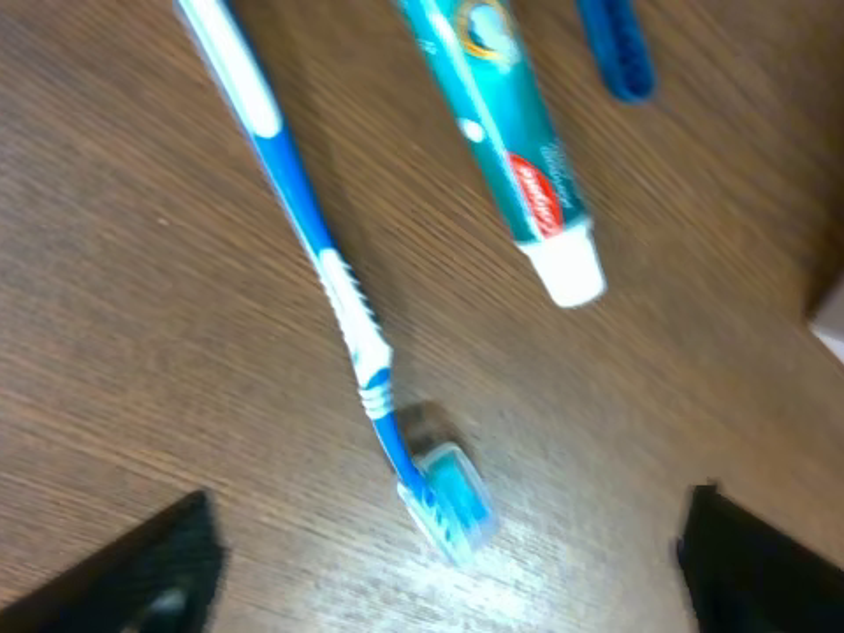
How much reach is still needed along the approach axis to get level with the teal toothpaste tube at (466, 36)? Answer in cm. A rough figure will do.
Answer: 8 cm.
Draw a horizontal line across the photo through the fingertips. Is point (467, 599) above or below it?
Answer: Below.
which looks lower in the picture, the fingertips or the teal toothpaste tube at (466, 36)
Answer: The fingertips.
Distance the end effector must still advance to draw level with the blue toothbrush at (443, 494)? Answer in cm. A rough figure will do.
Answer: 7 cm.
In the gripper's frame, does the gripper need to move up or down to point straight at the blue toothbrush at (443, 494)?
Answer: Down.
